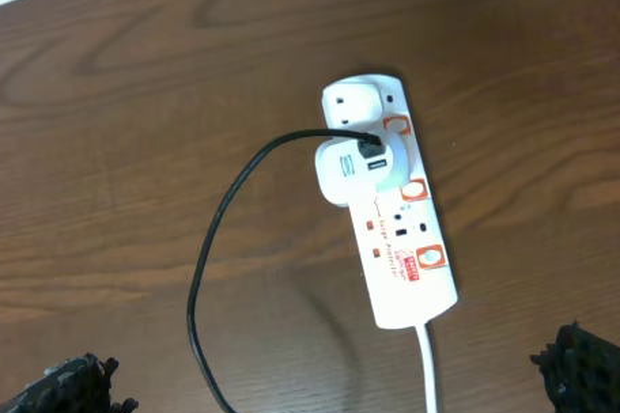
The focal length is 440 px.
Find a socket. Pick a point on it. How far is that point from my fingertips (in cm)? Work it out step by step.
Where the fingertips would meet: pixel (310, 380), depth ~ 9.5 cm
Socket: pixel (390, 208), depth ~ 35.2 cm
Forward = object depth - fingertip depth = 35.2 - 9.5 = 25.7 cm
Right of the fingertips ~ 6.3 cm
Down from the fingertips ~ -4.2 cm
Straight-line distance = sqrt(forward**2 + right**2 + down**2) = sqrt(25.7**2 + 6.3**2 + (-4.2)**2) = 26.8 cm
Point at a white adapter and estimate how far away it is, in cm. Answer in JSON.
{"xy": [348, 173], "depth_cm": 33.1}
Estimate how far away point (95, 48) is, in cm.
45.7
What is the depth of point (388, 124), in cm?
35.9
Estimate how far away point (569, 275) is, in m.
0.340
